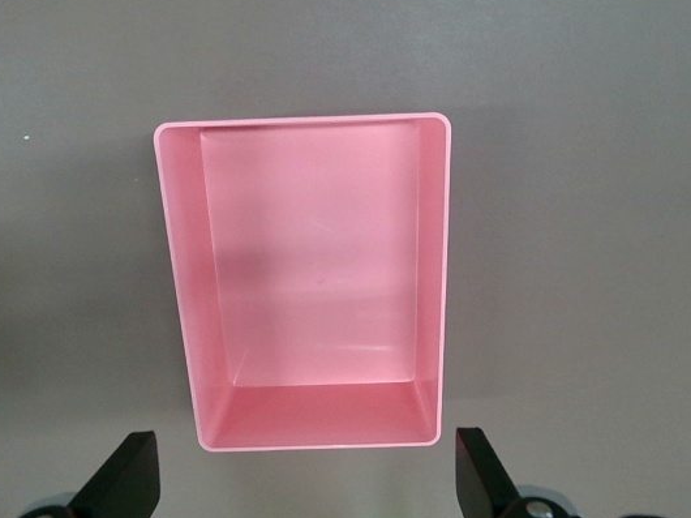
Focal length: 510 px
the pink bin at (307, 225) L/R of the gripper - left
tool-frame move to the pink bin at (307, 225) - left 2.1 cm / up 4.7 cm / forward 37.8 cm
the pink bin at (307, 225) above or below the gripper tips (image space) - above
